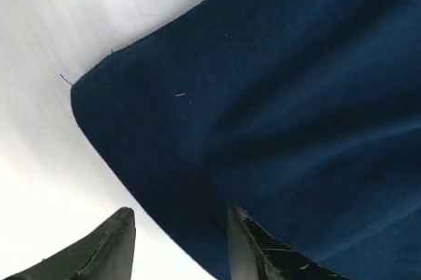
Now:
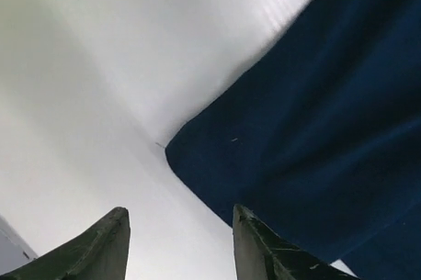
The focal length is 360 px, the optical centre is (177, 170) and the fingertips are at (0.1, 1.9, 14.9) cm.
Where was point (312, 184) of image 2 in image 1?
[270, 176]
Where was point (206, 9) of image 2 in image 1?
out of view
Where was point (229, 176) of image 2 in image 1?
[160, 146]
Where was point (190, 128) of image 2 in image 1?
[116, 62]
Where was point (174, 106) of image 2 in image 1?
[97, 21]
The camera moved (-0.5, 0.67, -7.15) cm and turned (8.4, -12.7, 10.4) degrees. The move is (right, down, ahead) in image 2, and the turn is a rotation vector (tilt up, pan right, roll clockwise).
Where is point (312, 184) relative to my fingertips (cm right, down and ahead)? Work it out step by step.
Same point in image 1: (270, 176)
Lens distortion: small
Without the rotation = (270, 176) rotated by (-8.4, 12.7, -10.4) degrees = (368, 206)
Disparity in x = 368 - 312 = 56 px
Pixels from centre = 368 - 177 = 191 px
Depth = (focal length * move right - pixels from centre * move ahead) / disparity = (360 * (-0.5) - 191 * (-7.15)) / 56 = (-180 - (-1365.65)) / 56 = 1185.65 / 56 = 21.2 cm
Right of the camera = (x - centre x) * depth / focal length = (312 - 177) * 21.2 / 360 = 8.0 cm
Down from the camera = (y - centre y) * depth / focal length = (184 - 170) * 21.2 / 360 = 0.8 cm
Offset = (right, down, depth) - fingertips = (8.0, 0.8, 21.2) - (0.1, 1.9, 14.9) = (7.9, -1.1, 6.3) cm
Would closing now pinch that exact spot? no
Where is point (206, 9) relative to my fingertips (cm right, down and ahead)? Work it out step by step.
Same point in image 1: out of view, so can't triangulate
Depth by eye: about 19.1 cm
Right of the camera = (x - centre x) * depth / focal length = (206 - 177) * 19.1 / 360 = 1.5 cm
Down from the camera = (y - centre y) * depth / focal length = (9 - 170) * 19.1 / 360 = -8.5 cm
Offset = (right, down, depth) - fingertips = (1.5, -8.5, 19.1) - (0.1, 1.9, 14.9) = (1.4, -10.4, 4.2) cm
Would closing now pinch that exact spot? no
